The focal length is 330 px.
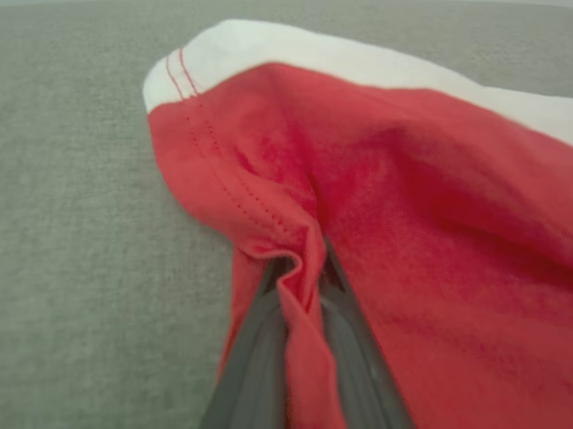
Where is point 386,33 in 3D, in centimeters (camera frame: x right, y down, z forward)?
(5.5, -9.9, 18.3)

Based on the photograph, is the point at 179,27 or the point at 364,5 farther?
the point at 364,5

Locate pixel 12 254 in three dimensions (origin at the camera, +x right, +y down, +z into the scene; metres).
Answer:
(-0.077, 0.011, 0.090)

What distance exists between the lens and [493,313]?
89 millimetres

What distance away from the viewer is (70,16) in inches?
6.45

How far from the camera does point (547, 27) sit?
0.212 metres

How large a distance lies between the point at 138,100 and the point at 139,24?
2.43 inches

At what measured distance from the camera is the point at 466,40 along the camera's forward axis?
0.189m

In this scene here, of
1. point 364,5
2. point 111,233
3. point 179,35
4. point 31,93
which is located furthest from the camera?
point 364,5

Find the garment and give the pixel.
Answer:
[431,235]

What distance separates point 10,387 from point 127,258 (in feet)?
0.132

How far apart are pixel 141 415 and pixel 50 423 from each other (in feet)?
0.067

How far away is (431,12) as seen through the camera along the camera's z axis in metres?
0.206

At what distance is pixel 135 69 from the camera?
0.462 feet

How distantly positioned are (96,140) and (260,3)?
13.4cm

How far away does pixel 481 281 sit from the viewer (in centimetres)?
9.5

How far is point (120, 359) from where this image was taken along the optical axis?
0.259ft

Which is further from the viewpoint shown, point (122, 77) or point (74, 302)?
point (122, 77)
